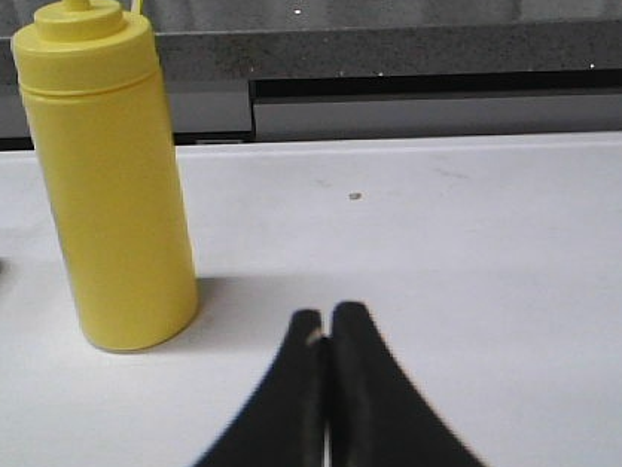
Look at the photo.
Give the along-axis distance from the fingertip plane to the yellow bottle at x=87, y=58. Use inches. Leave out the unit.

8

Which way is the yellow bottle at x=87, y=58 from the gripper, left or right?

left

